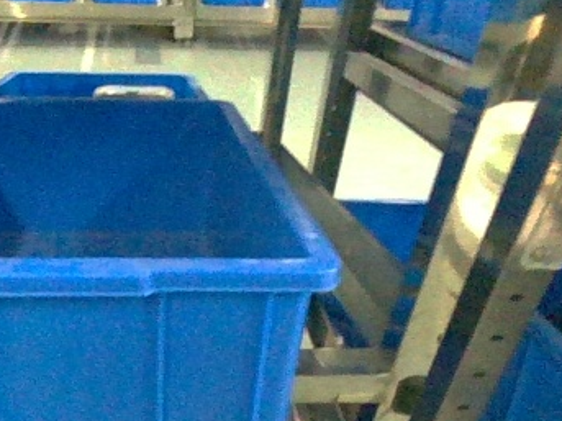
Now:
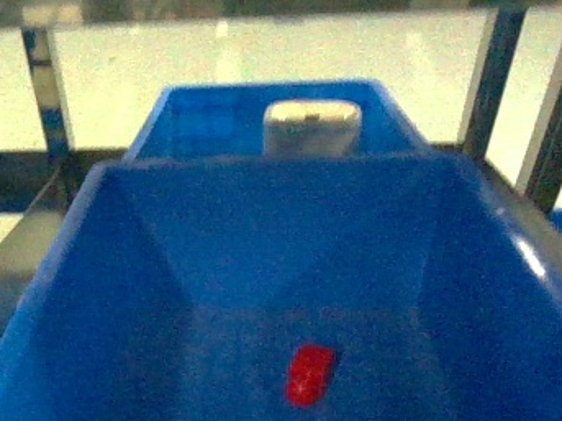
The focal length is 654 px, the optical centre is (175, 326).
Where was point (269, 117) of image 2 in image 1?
[98, 92]
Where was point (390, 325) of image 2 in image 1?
[182, 241]
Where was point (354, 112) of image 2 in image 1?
[168, 92]
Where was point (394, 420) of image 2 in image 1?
hidden
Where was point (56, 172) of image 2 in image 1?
out of view
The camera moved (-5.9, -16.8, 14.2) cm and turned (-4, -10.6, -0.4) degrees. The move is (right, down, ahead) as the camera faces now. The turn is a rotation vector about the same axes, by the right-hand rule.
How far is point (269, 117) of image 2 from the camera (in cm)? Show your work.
Match in image 1: (98, 92)
Lens distortion: small
With the camera's turn undone = (98, 92) rotated by (4, 10.6, 0.4) degrees = (221, 40)
Shift in y = 40 - 117 = -77 px
Pixels from centre = 40 - 326 = -286 px
Depth = (focal length * move down - pixels from centre * move ahead) / shift = (654 * (-16.8) - (-286) * 14.2) / (-77) = (-10987.2 - (-4061.2)) / (-77) = -6926 / (-77) = 89.9 cm
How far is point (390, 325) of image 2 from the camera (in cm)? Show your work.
Match in image 1: (182, 241)
Lens distortion: small
With the camera's turn undone = (182, 241) rotated by (4, 10.6, 0.4) degrees = (306, 192)
Shift in y = 192 - 325 = -133 px
Pixels from centre = 192 - 326 = -134 px
Depth = (focal length * move down - pixels from centre * move ahead) / shift = (654 * (-16.8) - (-134) * 14.2) / (-133) = (-10987.2 - (-1902.8)) / (-133) = -9084.4 / (-133) = 68.3 cm
